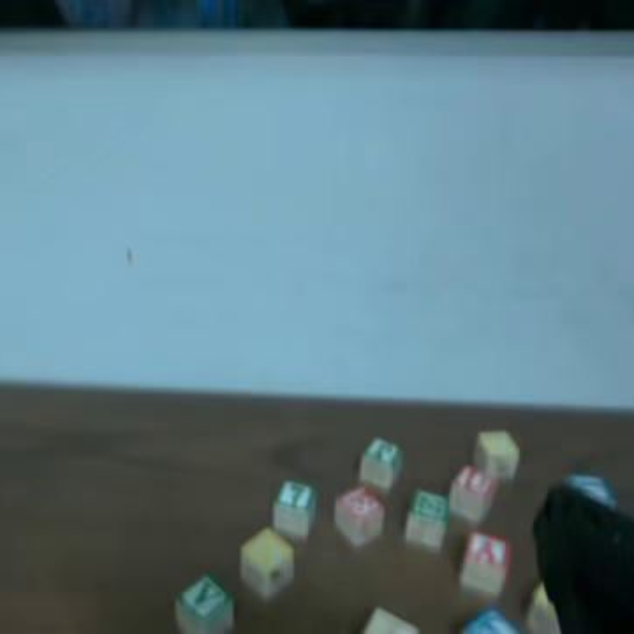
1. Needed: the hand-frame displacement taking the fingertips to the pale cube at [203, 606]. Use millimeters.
Measured from the fingertips in the gripper frame, the pale cube at [203, 606] lies 37 mm left, 285 mm down and 198 mm forward.
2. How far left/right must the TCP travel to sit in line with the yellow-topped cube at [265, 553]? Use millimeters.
In the left-right direction, the yellow-topped cube at [265, 553] is displaced from the claw by 7 mm right.
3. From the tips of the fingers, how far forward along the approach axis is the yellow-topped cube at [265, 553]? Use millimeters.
The approach depth from the fingertips to the yellow-topped cube at [265, 553] is about 243 mm.
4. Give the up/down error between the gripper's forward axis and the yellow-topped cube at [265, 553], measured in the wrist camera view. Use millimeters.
The up/down offset of the yellow-topped cube at [265, 553] from the tool axis, in the tool frame, is 284 mm down.
